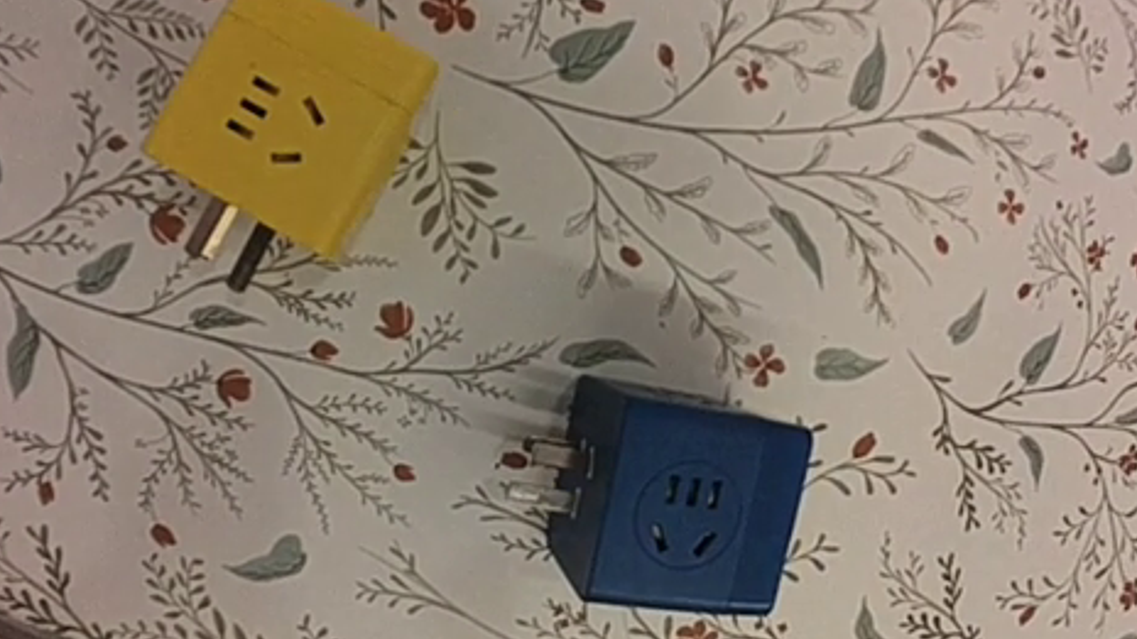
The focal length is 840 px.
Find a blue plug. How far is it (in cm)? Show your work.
Location: (684, 500)
Edges: (654, 607), (695, 403)
Apparent size = sqrt((695 - 654)**2 + (607 - 403)**2) = 208 px
True size ~ 5.9 cm
Distance from the camera = focal length * true size / apparent size = 840 * 5.9 / 208 = 23.8 cm
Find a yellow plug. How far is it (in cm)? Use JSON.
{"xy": [292, 116], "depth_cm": 19.8}
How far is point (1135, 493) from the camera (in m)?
0.341
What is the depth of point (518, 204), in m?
0.271
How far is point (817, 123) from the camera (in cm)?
29.6
